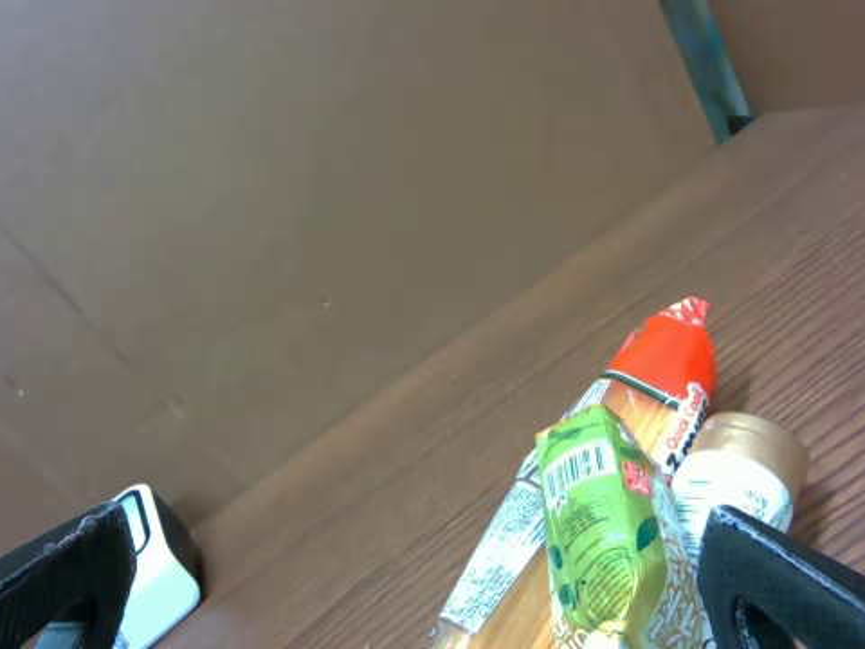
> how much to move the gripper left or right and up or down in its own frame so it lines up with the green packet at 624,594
6.9 cm to the right; 8.9 cm down
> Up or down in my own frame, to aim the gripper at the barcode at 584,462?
down
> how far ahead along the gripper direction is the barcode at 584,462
12.2 cm
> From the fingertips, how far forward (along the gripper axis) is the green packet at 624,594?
6.5 cm
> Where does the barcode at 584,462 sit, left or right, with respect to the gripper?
right
